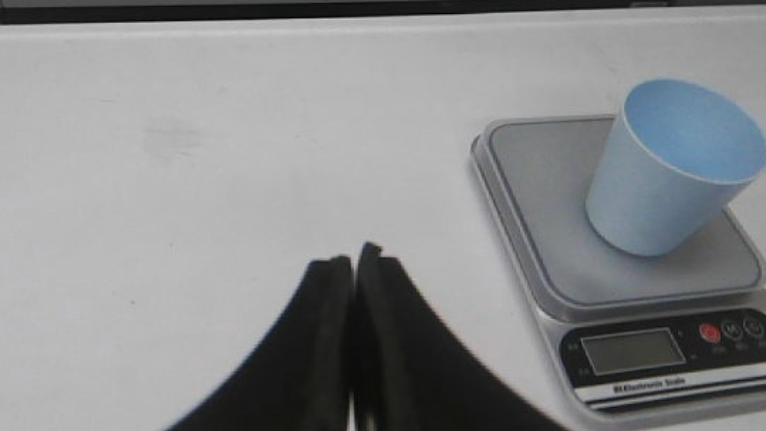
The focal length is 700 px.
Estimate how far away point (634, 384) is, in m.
0.371
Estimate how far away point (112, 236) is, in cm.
42.2
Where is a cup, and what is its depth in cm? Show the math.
Location: (684, 150)
Edges: (634, 254), (715, 92)
Size in pixels = sqrt((715 - 634)^2 + (254 - 92)^2) = 181 px
True size ≈ 10.0 cm
Depth = focal length * true size / size in pixels = 700 * 10.0 / 181 = 38.7 cm
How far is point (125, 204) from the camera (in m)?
0.439
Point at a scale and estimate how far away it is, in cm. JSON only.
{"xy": [674, 337], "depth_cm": 39.3}
